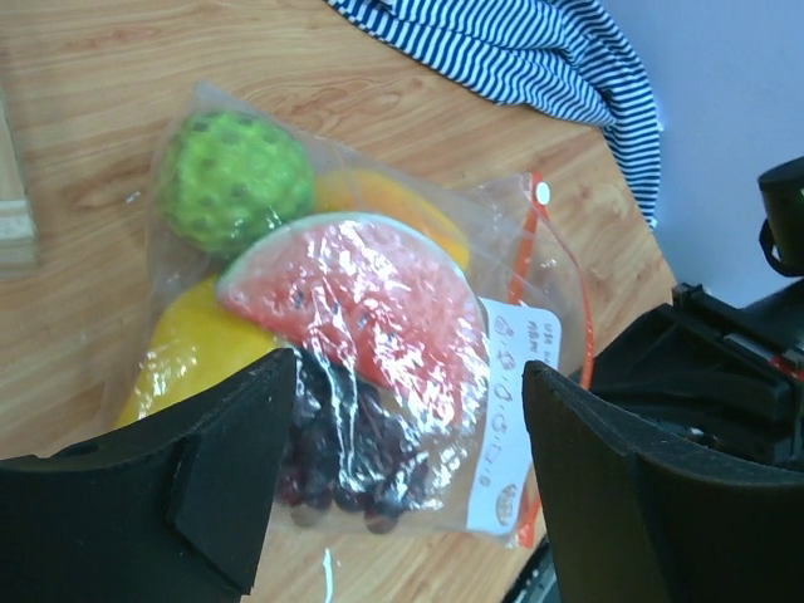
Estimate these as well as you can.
Is the green leafy ball more or less of a hazard to an arm working on the right side of the view than to one on the left? Return JSON.
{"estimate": "less"}

Suppose the image is mirrored top-to-bottom; is the yellow fruit at pixel column 202, row 342 then positioned higher in it than the green leafy ball? Return JSON.
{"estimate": "yes"}

Which vertical edge of the frame is not the closest one to the green leafy ball, right or left? Return JSON.
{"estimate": "right"}

